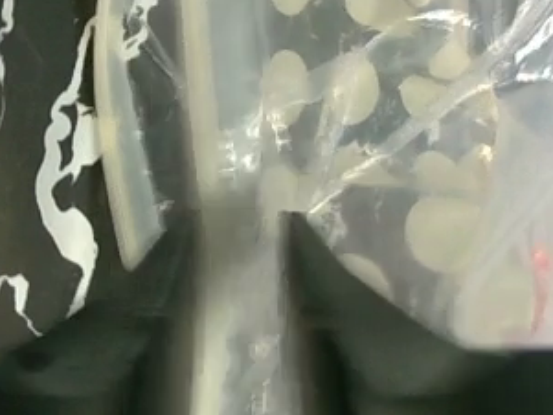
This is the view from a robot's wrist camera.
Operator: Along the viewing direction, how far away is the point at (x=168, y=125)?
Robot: Approx. 0.203 m
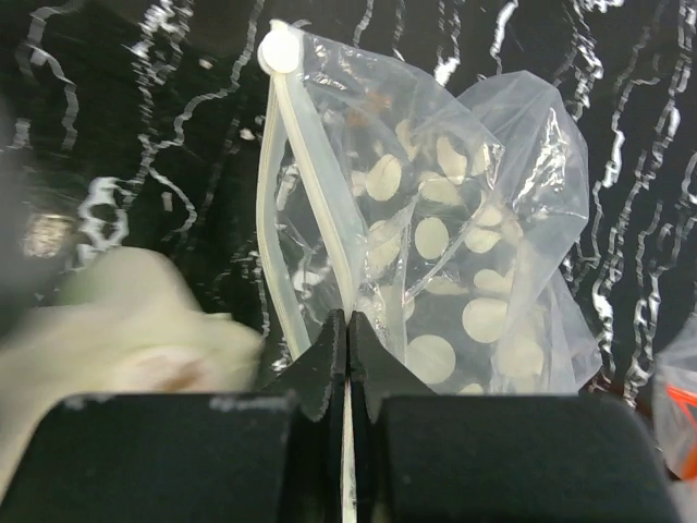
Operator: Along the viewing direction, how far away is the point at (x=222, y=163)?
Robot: Approx. 0.269 m
